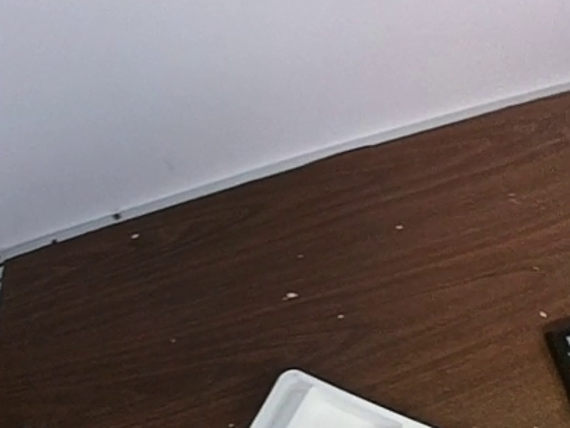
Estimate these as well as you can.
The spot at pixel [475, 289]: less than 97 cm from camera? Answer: yes
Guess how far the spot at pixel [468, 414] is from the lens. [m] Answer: about 0.356 m
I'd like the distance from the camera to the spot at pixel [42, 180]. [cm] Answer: about 52.5 cm
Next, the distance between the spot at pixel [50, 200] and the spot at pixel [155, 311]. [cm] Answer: about 21.5 cm
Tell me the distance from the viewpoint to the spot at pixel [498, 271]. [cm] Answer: about 44.2 cm
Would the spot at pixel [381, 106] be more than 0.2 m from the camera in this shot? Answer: yes
